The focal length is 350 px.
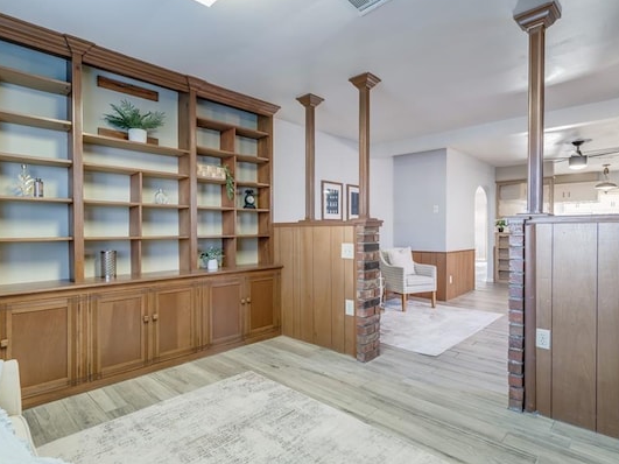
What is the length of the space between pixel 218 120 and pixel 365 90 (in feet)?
5.19

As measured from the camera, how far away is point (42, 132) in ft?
9.10

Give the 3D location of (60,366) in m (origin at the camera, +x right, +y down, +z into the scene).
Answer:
(-1.78, 0.96, 2.50)

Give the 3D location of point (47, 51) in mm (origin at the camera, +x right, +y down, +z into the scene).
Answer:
(-1954, -1339, 2652)

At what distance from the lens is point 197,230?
142 inches

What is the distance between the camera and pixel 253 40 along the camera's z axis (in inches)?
107

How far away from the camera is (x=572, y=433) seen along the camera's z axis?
206 centimetres

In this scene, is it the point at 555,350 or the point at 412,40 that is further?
the point at 412,40

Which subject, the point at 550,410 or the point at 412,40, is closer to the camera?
the point at 550,410

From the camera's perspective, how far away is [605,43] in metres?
2.79

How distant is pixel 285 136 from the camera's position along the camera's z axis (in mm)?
4724

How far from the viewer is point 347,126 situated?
16.7ft

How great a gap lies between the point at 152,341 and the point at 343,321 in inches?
67.7

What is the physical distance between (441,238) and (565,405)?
3.97 meters

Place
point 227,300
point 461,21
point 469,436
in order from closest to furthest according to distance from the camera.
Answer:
point 469,436 → point 461,21 → point 227,300

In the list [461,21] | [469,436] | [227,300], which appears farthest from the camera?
[227,300]

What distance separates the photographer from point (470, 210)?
6.70m

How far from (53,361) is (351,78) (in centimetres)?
337

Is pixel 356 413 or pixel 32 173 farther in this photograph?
pixel 32 173

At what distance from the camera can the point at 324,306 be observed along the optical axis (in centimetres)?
358

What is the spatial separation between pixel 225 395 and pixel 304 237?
1.77 metres

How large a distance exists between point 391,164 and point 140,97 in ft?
15.1

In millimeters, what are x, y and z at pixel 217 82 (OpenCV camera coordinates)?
(-905, -1469, 3489)
